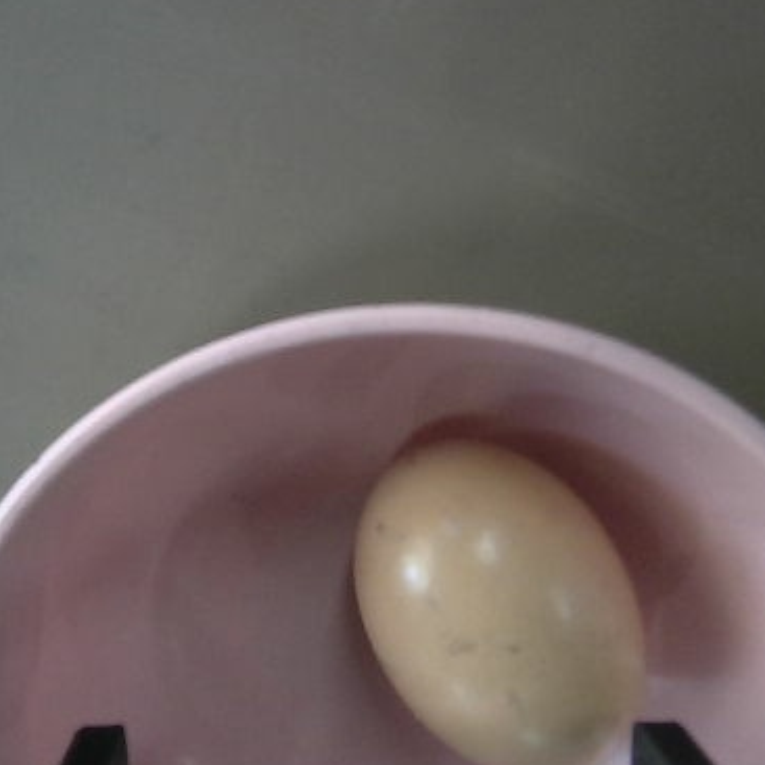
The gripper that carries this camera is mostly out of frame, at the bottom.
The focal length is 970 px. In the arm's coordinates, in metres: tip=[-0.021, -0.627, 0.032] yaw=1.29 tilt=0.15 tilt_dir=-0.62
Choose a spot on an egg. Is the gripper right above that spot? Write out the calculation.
Egg: pixel (492, 582)
Going straight down, the gripper lands at: (372, 696)
Gap right in the picture ≈ 0.018 m
Gap up in the picture ≈ 0.033 m
Picture right, in the arm's axes = (cos(yaw), sin(yaw)) = (cos(1.29), sin(1.29)) = (0.277, 0.961)
Picture up, in the arm's axes = (-sin(yaw), cos(yaw)) = (-0.961, 0.277)
Move = gap right * picture right + gap up * picture up = 0.018 * (0.277, 0.961) + 0.033 * (-0.961, 0.277) = (-0.027, 0.026) m
New position = tip + move = (-0.021, -0.627) + (-0.027, 0.026) = (-0.048, -0.601) m
Length of the move = sqrt((-0.027)^2 + 0.026^2) = 0.037 m
Lined up (within 0.02 m)? 0.037 >= 0.02, so no
